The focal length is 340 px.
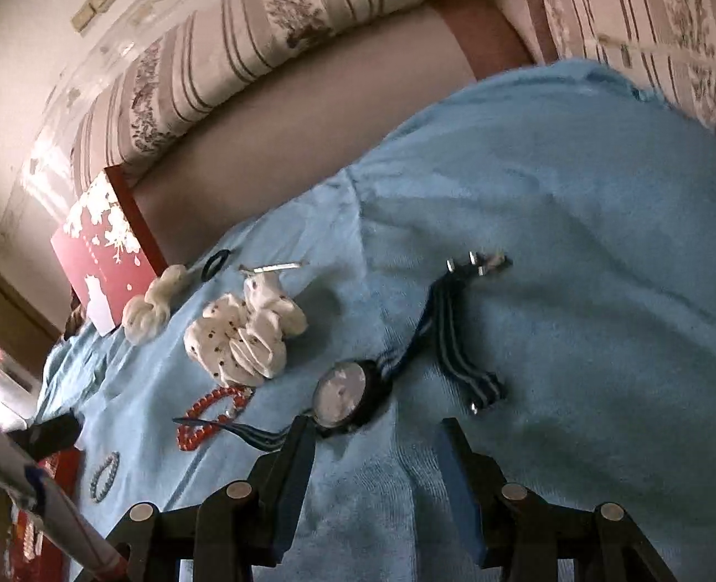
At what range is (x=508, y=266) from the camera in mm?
172

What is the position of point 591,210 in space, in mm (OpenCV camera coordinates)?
(140, -54, 168)

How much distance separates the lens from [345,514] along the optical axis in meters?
0.127

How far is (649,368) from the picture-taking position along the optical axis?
0.097 m

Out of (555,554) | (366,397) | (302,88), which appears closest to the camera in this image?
(555,554)

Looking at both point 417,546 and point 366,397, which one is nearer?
point 417,546

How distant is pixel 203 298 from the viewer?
1.137 feet

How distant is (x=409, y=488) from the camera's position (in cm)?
12.1

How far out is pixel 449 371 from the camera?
0.478 ft

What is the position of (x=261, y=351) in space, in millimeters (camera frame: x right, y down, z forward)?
(-61, 37, 208)

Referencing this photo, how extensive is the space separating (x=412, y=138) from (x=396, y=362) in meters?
0.316

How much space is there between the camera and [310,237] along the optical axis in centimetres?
32.2

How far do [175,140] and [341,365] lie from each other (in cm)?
48.2

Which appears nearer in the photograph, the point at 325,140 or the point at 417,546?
the point at 417,546

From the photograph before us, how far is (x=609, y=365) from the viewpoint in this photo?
4.30 inches

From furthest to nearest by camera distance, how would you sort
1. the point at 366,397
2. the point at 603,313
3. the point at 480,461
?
the point at 366,397 > the point at 603,313 > the point at 480,461

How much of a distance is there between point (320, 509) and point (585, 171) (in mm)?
266

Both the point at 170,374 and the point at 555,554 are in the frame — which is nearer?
the point at 555,554

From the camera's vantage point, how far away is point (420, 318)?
0.163 metres

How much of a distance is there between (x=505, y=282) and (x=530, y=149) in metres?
0.152

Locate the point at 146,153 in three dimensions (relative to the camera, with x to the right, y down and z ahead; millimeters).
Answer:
(-334, -230, 437)

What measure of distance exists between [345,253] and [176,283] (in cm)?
26.0

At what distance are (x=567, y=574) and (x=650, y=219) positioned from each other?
185 mm
